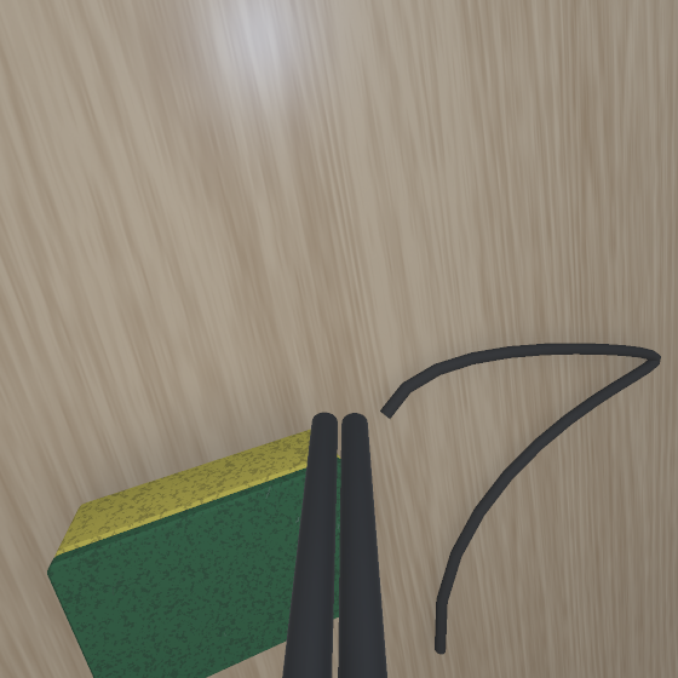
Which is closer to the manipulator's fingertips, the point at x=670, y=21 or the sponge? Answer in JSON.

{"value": "sponge"}

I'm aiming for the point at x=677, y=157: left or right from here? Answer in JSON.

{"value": "right"}

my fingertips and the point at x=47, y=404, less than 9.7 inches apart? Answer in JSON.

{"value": true}

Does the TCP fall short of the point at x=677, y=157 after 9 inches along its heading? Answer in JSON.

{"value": false}

